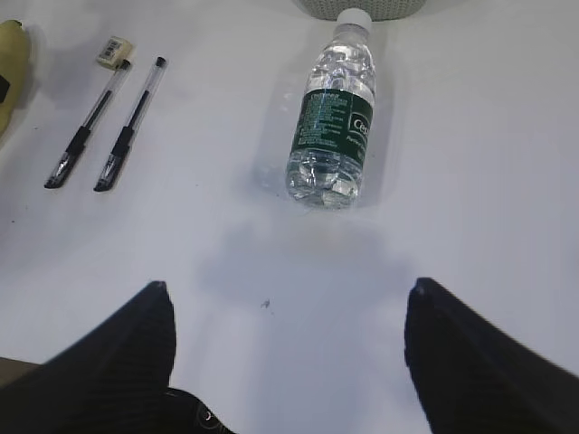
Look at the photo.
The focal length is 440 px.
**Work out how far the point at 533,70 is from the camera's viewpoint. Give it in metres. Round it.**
Its depth is about 0.39 m.

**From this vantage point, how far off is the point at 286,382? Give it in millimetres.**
About 339 mm.

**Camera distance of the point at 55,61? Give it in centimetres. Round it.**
Close to 48 cm.

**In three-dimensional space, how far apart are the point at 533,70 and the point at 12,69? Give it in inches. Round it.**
Roughly 20 in.

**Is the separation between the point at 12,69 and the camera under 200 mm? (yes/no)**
No

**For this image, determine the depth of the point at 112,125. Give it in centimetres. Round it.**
That's 44 cm.

